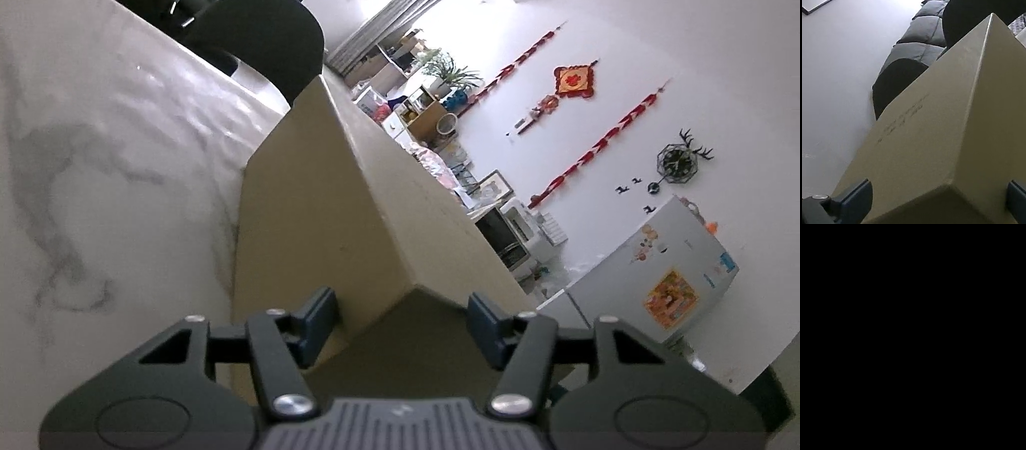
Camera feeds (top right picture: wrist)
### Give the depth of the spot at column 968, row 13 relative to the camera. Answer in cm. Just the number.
97.2

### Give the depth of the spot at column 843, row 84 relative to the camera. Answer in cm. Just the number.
157.8

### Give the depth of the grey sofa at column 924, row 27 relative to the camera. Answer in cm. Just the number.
215.0

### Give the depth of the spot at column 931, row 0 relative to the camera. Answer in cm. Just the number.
273.7

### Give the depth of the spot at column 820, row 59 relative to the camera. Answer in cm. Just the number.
157.0

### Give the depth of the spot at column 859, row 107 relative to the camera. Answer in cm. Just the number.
155.6

